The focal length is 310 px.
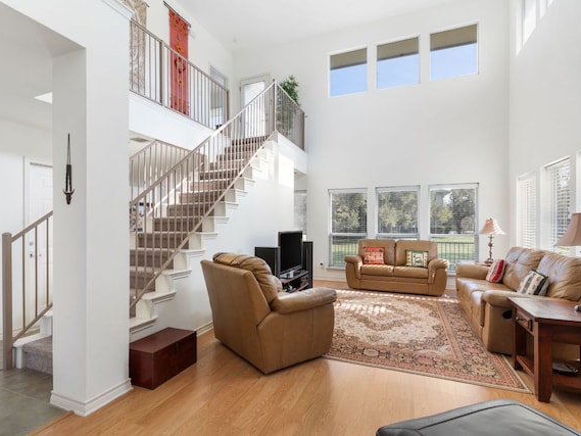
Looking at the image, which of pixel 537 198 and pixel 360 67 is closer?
pixel 537 198

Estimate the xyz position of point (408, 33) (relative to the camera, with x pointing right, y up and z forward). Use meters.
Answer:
(2.47, 3.87, 6.63)

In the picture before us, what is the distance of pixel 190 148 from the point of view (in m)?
4.96

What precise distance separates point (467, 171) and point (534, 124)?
1574 mm

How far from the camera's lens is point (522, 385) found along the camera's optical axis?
254cm

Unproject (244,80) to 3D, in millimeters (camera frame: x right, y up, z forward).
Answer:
(-1187, 3536, 8008)

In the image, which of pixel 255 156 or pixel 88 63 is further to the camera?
pixel 255 156

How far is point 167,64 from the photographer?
5.61m

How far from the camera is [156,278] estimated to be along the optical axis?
3198mm

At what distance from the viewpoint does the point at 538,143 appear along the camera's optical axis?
4.55 meters

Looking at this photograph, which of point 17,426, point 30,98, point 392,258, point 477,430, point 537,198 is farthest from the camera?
point 392,258

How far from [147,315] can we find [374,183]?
17.2 ft

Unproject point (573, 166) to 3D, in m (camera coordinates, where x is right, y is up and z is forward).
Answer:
(3.13, 0.56, 3.56)

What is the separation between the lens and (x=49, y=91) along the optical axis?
2.84 metres

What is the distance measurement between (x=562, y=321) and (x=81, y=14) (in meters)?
3.90

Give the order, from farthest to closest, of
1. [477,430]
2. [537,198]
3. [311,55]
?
[311,55], [537,198], [477,430]

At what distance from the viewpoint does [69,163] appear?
7.08ft

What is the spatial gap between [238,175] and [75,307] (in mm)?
2781

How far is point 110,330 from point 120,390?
479 millimetres

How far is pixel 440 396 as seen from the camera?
2.38m

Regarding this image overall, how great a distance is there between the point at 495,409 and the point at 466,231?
551 cm

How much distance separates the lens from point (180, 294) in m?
3.33

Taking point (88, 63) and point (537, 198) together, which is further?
point (537, 198)
